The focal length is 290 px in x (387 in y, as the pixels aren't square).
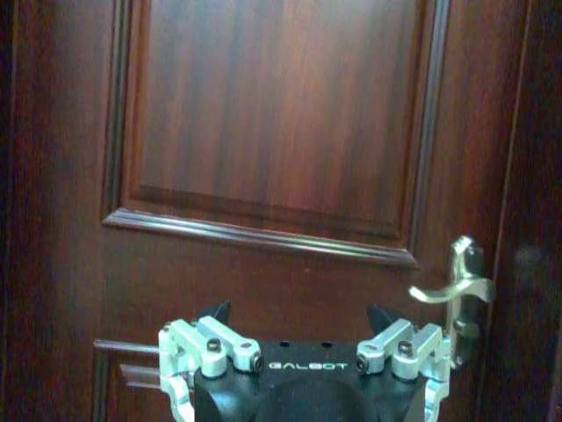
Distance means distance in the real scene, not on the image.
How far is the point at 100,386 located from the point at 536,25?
69.5 cm

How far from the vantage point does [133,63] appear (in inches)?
14.93

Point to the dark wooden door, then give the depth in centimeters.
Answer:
(281,113), 39.3 centimeters

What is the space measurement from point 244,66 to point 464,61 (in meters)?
0.31

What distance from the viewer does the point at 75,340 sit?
38.8 cm

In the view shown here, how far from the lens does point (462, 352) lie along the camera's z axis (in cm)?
40.6

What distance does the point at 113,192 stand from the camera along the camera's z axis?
1.259 ft

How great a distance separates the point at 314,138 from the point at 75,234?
0.34 m

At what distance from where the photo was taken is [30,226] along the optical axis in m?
0.38

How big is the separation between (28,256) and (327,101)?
427 millimetres

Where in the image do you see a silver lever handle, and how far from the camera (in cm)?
(457, 290), 36.6 cm

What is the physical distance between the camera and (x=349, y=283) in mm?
405

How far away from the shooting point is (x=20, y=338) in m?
0.38

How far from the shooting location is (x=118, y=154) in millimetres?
382

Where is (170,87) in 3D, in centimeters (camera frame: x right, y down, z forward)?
(-15.1, -12.7, 38.3)

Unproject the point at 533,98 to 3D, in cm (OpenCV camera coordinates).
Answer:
(33.2, -11.5, 37.9)

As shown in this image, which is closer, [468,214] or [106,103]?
[106,103]

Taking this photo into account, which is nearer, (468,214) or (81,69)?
(81,69)
